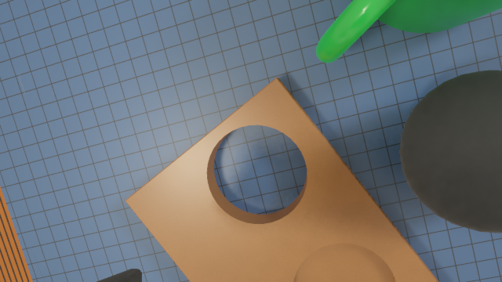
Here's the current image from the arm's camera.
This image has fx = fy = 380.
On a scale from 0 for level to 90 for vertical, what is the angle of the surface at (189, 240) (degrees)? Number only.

0

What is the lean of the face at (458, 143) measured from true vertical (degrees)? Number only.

53

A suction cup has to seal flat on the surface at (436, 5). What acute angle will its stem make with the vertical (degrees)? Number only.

90

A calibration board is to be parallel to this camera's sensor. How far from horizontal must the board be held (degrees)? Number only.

11

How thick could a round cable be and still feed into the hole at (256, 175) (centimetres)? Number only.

5

